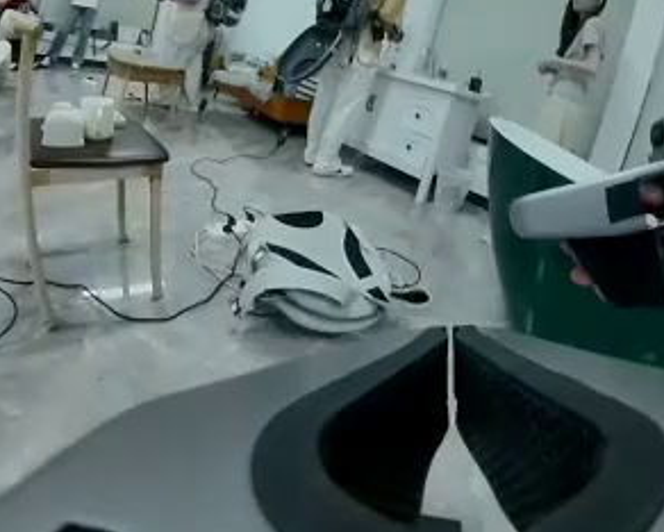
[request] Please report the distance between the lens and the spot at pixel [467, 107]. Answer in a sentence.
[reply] The spot at pixel [467, 107] is at a depth of 196.5 cm.
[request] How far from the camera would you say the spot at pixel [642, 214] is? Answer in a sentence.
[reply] The spot at pixel [642, 214] sits 12.3 cm from the camera.
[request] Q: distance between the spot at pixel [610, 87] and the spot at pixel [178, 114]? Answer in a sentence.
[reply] As the crow flies, the spot at pixel [610, 87] to the spot at pixel [178, 114] is 351.9 cm.
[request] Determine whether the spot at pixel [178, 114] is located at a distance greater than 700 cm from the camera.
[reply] no
